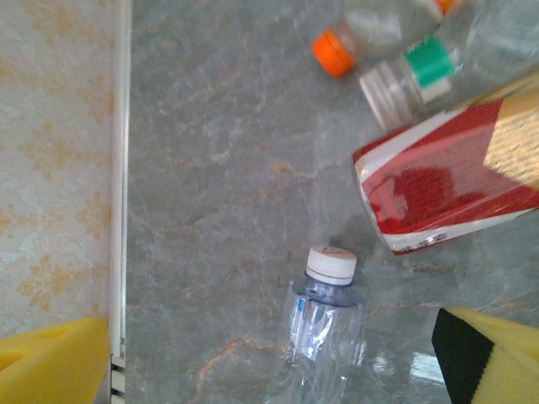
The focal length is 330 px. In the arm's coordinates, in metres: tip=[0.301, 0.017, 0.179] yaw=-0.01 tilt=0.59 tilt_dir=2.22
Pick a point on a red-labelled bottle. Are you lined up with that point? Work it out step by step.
Red-labelled bottle: at (446, 185)
Spot straight below the gripper: (351, 254)
Offset right in the image: about 0.054 m
Offset up in the image: about 0.043 m
Image right, in the arm's axes = (cos(yaw), sin(yaw)) = (cos(-0.01), sin(-0.01)) = (1.000, -0.010)
Image up, in the arm's axes = (-sin(yaw), cos(yaw)) = (0.010, 1.000)
Move = offset right * image right + offset up * image up = 0.054 * (1.000, -0.010) + 0.043 * (0.010, 1.000) = (0.054, 0.042) m
Goal = tip + move = (0.301, 0.017) + (0.054, 0.042) = (0.355, 0.059) m
Length of the move = sqrt(0.054^2 + 0.042^2) = 0.068 m
Lined up (within 0.02 m)? 0.068 >= 0.02, so no
